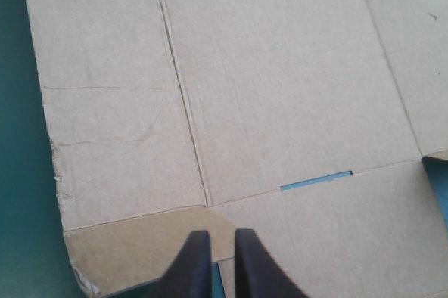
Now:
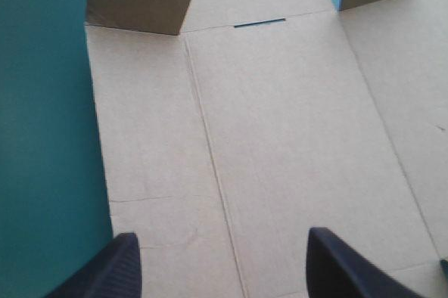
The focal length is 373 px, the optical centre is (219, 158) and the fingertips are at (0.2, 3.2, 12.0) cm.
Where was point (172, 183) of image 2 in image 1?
[121, 71]
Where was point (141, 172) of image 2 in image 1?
[82, 56]
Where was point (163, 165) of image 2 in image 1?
[110, 50]
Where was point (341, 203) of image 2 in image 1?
[318, 99]
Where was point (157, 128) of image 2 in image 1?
[101, 6]
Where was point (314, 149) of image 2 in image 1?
[291, 39]
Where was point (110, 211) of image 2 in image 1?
[42, 99]
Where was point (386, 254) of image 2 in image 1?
[364, 152]
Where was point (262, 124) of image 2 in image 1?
[231, 9]
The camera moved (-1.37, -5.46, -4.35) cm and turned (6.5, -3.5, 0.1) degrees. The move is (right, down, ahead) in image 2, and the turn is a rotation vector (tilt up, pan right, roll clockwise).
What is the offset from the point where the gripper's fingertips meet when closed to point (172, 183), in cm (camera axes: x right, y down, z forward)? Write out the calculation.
Match in image 1: (121, 71)
Lens distortion: small
Without the rotation = (121, 71) rotated by (-6.5, 3.5, -0.1) degrees = (147, 116)
Disparity in y = 116 − 183 = -67 px
Pixels from centre = 116 − 158 = -42 px
Depth = (focal length × move down − pixels from centre × move ahead) / disparity = (373 × (-5.46) − (-42) × (-4.35)) / (-67) = (-2036.58 − 182.7) / (-67) = -2219.28 / (-67) = 33.1 cm
Right of the camera = (x − centre x) × depth / focal length = (172 − 219) × 33.1 / 373 = -4.2 cm
Down from the camera = (y − centre y) × depth / focal length = (183 − 158) × 33.1 / 373 = 2.2 cm
From the fingertips = (right, down, depth) − fingertips = (-4.2, 2.2, 33.1) − (0.2, 3.2, 12.0) = (-4.4, -1.0, 21.1) cm
Between the fingers? no
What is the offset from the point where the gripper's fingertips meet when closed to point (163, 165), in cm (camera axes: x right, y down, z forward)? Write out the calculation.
Match in image 1: (110, 50)
Lens distortion: small
Without the rotation = (110, 50) rotated by (-6.5, 3.5, -0.1) degrees = (137, 96)
Disparity in y = 96 − 165 = -69 px
Pixels from centre = 96 − 158 = -62 px
Depth = (focal length × move down − pixels from centre × move ahead) / disparity = (373 × (-5.46) − (-62) × (-4.35)) / (-69) = (-2036.58 − 269.7) / (-69) = -2306.28 / (-69) = 33.4 cm
Right of the camera = (x − centre x) × depth / focal length = (163 − 219) × 33.4 / 373 = -5.0 cm
Down from the camera = (y − centre y) × depth / focal length = (165 − 158) × 33.4 / 373 = 0.6 cm
From the fingertips = (right, down, depth) − fingertips = (-5.0, 0.6, 33.4) − (0.2, 3.2, 12.0) = (-5.2, -2.6, 21.4) cm
Between the fingers? no
